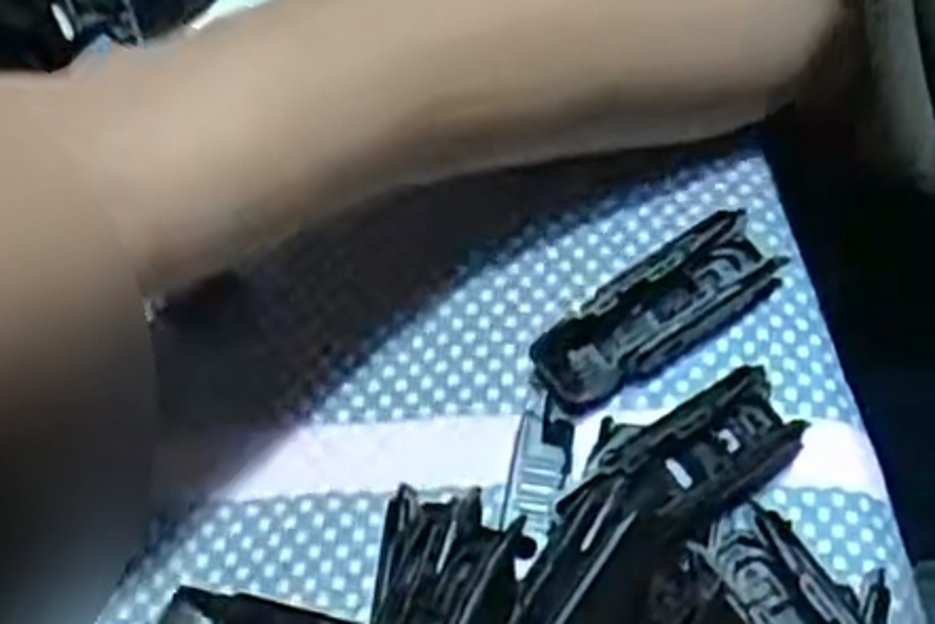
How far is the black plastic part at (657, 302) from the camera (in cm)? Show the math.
Edges: (536, 390), (755, 244)
Physical size ≈ 6.6 cm
Apparent size = √((755 - 536)² + (390 - 244)²) = 263 px
Focal length ≈ 1250 px
Distance from the camera = focal length · physical size / apparent size = 1250 · 6.6 / 263 = 31.4 cm
